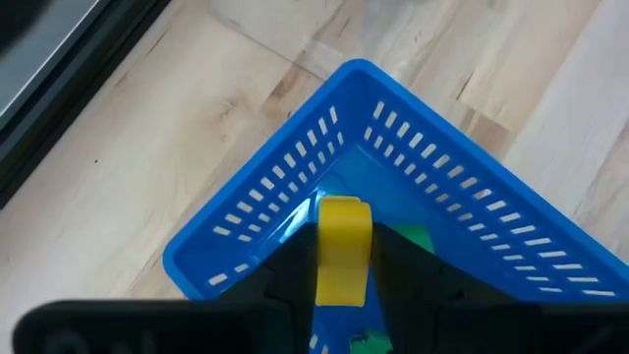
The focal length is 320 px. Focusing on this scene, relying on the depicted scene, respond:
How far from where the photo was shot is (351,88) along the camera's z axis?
0.429 ft

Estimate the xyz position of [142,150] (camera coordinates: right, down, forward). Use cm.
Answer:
(-10.1, -1.7, 18.4)

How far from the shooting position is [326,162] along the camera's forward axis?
0.547 ft

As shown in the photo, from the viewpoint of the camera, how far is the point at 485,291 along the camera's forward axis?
2.42 inches

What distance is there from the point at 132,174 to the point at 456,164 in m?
0.17

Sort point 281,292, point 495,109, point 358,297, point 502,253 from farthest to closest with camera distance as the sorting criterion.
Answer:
point 495,109 > point 502,253 > point 358,297 > point 281,292

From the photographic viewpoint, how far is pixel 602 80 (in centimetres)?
17.6

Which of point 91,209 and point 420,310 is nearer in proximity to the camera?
point 420,310

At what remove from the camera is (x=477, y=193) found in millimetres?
133

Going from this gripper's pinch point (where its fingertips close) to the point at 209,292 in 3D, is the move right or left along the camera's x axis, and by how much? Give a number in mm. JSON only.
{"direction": "left", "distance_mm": 49}

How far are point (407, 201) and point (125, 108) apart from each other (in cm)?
17.3

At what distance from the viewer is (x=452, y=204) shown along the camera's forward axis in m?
0.15

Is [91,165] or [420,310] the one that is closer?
[420,310]

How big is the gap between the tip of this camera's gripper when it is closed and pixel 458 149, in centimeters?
5.4

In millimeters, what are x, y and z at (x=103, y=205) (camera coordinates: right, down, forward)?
(-122, 14, 181)

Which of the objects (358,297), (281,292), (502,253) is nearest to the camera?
(281,292)

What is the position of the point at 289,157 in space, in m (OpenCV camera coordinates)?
(-0.013, -0.010, 0.147)

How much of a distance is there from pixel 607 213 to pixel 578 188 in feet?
0.06

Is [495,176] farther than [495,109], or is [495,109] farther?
[495,109]

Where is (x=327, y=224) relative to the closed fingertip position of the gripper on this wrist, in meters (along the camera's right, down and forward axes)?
(-0.007, -0.005, -0.011)

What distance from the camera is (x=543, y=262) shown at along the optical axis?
132mm

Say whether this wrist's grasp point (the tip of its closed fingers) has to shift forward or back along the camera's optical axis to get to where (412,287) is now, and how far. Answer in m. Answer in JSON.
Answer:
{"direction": "back", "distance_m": 0.038}

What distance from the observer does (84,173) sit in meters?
0.18

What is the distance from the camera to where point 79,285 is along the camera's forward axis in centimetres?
17.4

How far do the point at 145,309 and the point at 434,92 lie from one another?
0.18m

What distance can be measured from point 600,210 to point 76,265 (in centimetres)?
28.4

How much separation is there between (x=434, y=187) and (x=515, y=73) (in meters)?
0.09
